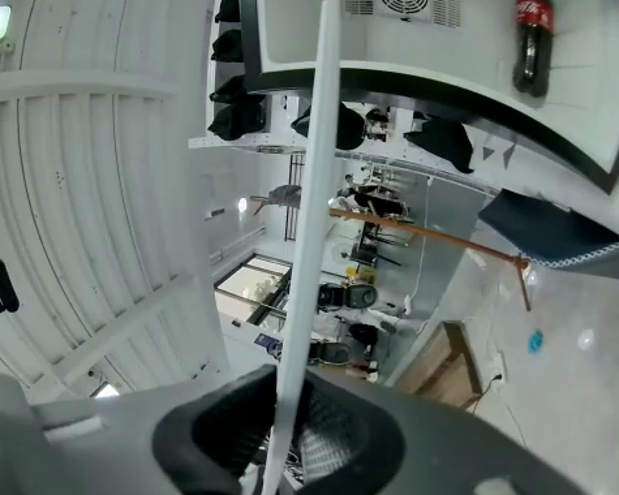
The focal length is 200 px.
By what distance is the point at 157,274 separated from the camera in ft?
5.570

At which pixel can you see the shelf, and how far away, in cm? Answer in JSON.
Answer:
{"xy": [310, 235], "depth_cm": 8.1}

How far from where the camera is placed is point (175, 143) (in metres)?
1.471

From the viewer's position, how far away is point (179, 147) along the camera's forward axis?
1487mm

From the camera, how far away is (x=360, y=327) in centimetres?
332.1

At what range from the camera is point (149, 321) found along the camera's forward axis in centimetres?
162.2

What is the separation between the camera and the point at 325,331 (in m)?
3.837

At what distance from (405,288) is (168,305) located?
2.955 metres

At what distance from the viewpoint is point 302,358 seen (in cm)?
8.0

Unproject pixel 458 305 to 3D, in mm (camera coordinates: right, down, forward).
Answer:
(1232, 440, 1391)

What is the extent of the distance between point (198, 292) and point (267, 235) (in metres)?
5.129

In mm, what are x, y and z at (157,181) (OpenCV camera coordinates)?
(-1417, -668, 1512)

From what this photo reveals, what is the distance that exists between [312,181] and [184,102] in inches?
83.05

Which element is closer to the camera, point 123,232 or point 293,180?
point 123,232

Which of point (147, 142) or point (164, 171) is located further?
point (164, 171)

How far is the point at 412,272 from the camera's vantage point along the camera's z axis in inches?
93.20

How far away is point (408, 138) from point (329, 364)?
2.514m

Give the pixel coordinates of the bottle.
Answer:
(533, 31)

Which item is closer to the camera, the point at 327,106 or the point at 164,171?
the point at 327,106
